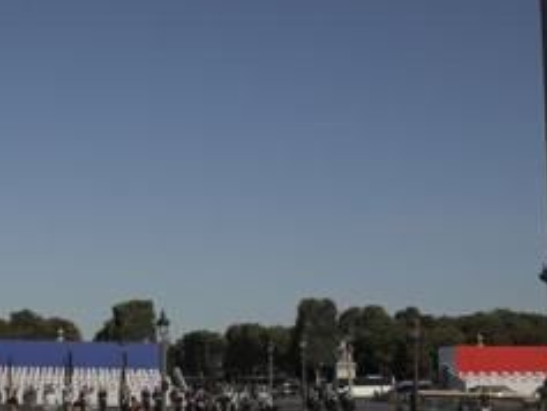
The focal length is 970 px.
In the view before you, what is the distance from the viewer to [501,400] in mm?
55121

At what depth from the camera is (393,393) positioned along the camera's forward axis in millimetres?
76168

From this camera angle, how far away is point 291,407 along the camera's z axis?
67383 millimetres

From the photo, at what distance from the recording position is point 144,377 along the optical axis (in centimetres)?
7419

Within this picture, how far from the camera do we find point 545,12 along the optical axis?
139 ft
